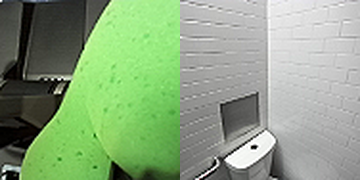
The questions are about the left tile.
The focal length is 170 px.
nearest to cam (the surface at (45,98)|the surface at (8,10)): The surface at (45,98)
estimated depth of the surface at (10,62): 0.482 metres
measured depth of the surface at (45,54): 0.493 metres
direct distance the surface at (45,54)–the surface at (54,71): 0.062 metres
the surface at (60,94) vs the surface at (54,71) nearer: The surface at (60,94)
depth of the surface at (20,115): 0.254 metres
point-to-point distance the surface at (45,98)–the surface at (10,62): 0.265 metres
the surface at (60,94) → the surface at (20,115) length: 0.089 metres
